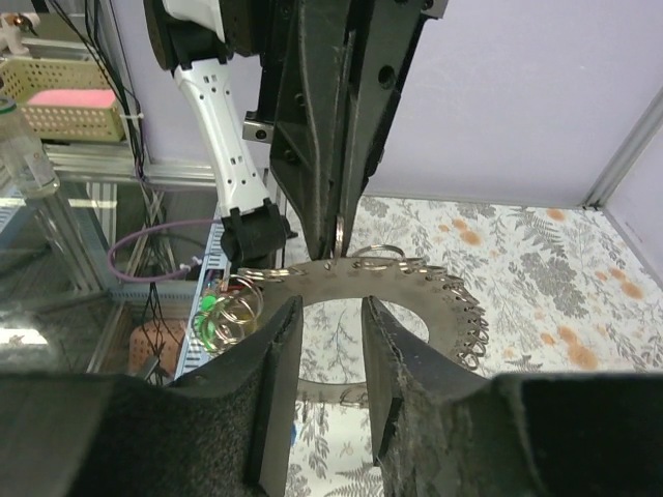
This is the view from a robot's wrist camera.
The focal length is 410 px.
**How much distance separates the camera from the point at (356, 135), in inches? Answer in JSON.**
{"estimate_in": 6.6}

**depth check: the point at (487, 61) vs the point at (258, 450), which is farther
Answer in JSON.**
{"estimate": "point at (487, 61)"}

**depth of the point at (120, 48)
Measure in inches. Answer in JSON.**
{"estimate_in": 26.1}

**How far is the point at (544, 247) beyond the point at (321, 480) as seen from the camera, in inches? Answer in JSON.**
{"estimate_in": 12.8}

**Checking: how far is the point at (84, 29) from my camera right now, in inches? Answer in JSON.**
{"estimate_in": 24.9}

